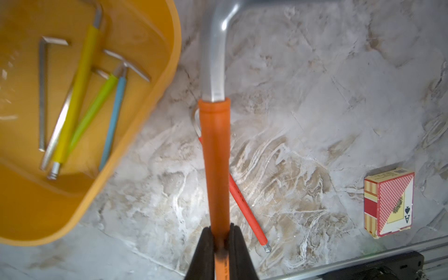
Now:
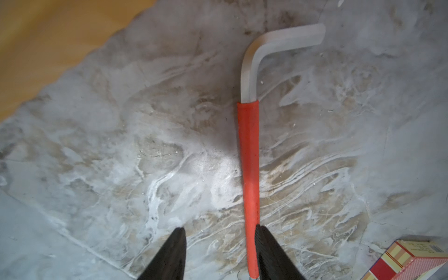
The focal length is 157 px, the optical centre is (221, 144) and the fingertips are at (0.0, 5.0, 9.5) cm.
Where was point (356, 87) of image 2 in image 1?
[256, 102]
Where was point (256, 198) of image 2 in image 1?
[235, 185]
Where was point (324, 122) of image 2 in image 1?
[250, 126]
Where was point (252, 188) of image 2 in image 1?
[230, 180]
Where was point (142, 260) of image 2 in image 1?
[185, 257]
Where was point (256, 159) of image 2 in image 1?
[226, 158]
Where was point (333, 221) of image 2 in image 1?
[300, 181]
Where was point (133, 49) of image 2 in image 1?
[145, 136]
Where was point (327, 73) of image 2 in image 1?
[237, 104]
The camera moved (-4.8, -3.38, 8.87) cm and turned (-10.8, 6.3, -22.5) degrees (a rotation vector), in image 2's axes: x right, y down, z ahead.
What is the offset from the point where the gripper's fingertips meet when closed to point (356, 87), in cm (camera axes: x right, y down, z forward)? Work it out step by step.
Same point in image 1: (256, 102)
Lens distortion: small
Without the rotation = (256, 102) rotated by (10.8, -6.3, 22.5) degrees = (260, 85)
Shift in x = 260 − 356 = -96 px
Pixels from centre = 260 − 221 = 39 px
Depth = (focal length × move right − pixels from centre × move ahead) / shift = (157 × (-4.8) − 39 × 8.87) / (-96) = (-753.6 − 345.93) / (-96) = -1099.53 / (-96) = 11.5 cm
Right of the camera ≈ 9.9 cm
Down from the camera ≈ -4.0 cm
Offset = (right, down, depth) − fingertips = (9.9, -4.0, 11.5) − (0.0, 5.0, 9.5) = (9.9, -9.0, 2.0) cm
Between the fingers? no
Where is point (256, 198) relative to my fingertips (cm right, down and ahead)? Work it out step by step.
Same point in image 1: (235, 185)
Lens distortion: small
Without the rotation = (235, 185) rotated by (10.8, -6.3, 22.5) degrees = (207, 154)
Shift in x = 207 − 256 = -49 px
Pixels from centre = 207 − 221 = -14 px
Depth = (focal length × move right − pixels from centre × move ahead) / shift = (157 × (-4.8) − (-14) × 8.87) / (-49) = (-753.6 − (-124.18)) / (-49) = -629.42 / (-49) = 12.8 cm
Right of the camera ≈ 2.8 cm
Down from the camera ≈ 4.1 cm
Offset = (right, down, depth) − fingertips = (2.8, 4.1, 12.8) − (0.0, 5.0, 9.5) = (2.8, -0.9, 3.3) cm
Between the fingers? no
